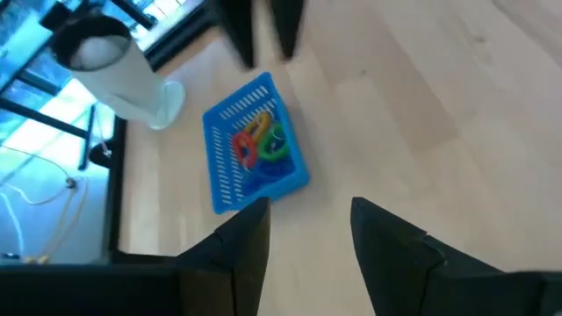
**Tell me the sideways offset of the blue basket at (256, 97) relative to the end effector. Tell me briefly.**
Best guess: 47 millimetres to the left.

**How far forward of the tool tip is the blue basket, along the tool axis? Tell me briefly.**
Approximately 288 millimetres.

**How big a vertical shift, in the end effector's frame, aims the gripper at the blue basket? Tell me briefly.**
About 5 millimetres up.

